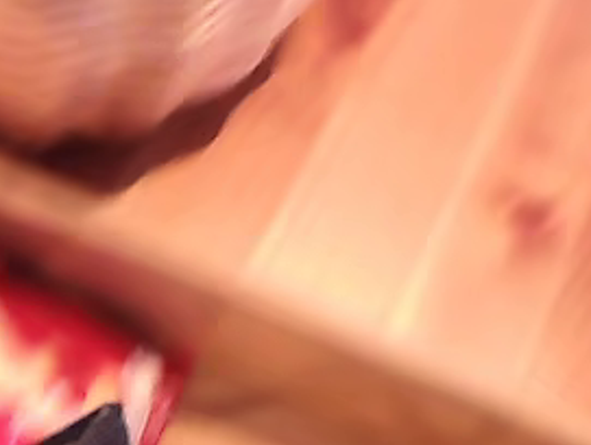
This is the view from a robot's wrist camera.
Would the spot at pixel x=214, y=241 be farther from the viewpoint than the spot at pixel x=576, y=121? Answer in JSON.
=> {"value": false}
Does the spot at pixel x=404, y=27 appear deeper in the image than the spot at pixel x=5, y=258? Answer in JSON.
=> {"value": true}
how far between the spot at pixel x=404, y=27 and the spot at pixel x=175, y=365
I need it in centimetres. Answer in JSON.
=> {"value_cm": 14.4}
